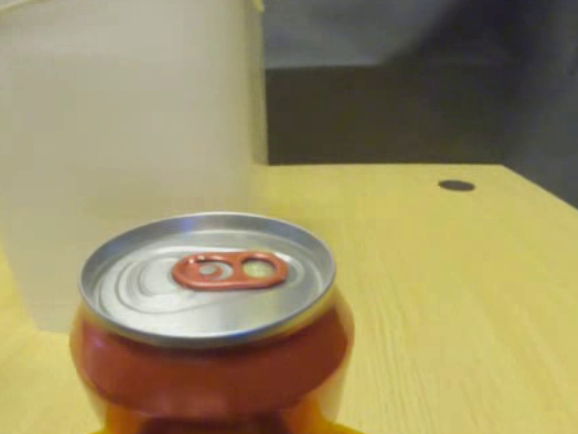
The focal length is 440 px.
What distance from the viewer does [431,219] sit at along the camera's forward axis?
18.54 inches

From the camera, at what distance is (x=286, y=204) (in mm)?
550

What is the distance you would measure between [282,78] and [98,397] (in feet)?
2.272

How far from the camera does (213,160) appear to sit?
23.9 cm

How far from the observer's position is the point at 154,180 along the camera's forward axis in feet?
0.776

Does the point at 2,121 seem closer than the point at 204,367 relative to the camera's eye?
No

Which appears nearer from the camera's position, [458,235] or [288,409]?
[288,409]

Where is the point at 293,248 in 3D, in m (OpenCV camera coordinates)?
(0.001, 0.008, 0.096)

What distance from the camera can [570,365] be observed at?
21.1 centimetres

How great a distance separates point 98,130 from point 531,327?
1.036ft

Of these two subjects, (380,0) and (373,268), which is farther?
(380,0)

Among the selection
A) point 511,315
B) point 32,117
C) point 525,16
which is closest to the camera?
point 32,117

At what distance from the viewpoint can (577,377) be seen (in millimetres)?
199

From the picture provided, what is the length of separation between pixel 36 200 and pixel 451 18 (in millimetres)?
672

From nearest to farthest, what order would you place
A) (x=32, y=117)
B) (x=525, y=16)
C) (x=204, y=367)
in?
(x=204, y=367)
(x=32, y=117)
(x=525, y=16)

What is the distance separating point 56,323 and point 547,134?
792 mm

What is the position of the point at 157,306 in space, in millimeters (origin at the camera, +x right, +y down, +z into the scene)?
(-24, 19, 75)

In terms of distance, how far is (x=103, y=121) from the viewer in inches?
8.65

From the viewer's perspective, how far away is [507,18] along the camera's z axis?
579 mm

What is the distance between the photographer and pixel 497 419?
0.181 metres

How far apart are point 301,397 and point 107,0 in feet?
0.758

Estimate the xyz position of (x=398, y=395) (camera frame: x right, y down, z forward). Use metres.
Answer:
(0.063, 0.109, 0.209)

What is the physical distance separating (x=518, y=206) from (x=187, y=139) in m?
0.446
